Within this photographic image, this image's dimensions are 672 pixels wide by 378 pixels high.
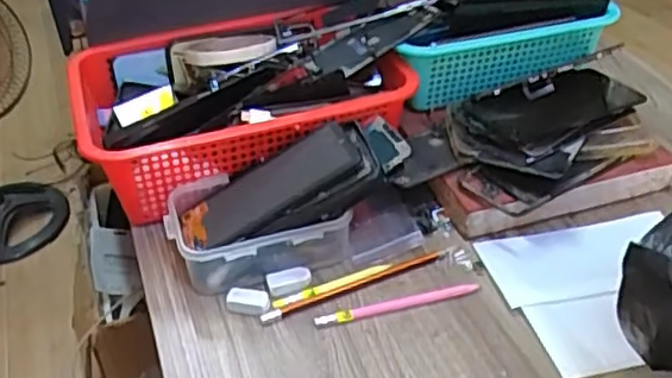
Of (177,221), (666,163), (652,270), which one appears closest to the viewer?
(652,270)

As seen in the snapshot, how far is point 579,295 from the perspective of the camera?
556mm

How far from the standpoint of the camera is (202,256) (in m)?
0.541

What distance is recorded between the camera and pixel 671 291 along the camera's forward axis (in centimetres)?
38.9

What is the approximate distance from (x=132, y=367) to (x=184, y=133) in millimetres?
619

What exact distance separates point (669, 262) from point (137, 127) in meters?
0.436

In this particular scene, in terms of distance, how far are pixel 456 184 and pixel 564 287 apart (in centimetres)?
12.0

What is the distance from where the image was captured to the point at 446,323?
53.9 cm

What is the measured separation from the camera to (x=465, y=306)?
55.2cm

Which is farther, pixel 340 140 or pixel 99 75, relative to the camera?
pixel 99 75

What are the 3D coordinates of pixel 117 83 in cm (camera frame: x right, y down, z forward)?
(-22.4, -10.8, 73.6)

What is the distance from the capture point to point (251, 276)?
579 millimetres

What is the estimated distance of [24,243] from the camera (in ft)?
5.723

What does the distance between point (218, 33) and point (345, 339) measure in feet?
1.239

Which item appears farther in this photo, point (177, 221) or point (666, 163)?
point (666, 163)

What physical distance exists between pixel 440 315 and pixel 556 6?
0.317 metres

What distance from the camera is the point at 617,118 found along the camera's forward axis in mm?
647

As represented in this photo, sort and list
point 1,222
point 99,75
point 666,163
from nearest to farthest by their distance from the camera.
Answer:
point 666,163 < point 99,75 < point 1,222

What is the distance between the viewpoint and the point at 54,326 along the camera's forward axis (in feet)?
5.051

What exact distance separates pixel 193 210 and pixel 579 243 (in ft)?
1.045

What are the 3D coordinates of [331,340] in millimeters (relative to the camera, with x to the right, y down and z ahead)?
(-4, 110, 534)

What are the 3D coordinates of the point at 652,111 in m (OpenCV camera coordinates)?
(0.311, -0.077, 0.739)

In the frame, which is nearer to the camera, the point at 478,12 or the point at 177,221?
the point at 177,221
